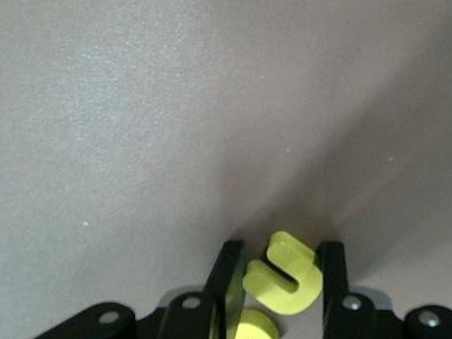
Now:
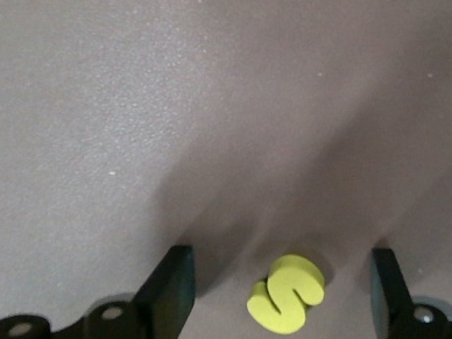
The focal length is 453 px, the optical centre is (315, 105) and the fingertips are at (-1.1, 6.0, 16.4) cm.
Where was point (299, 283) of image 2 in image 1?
[253, 337]
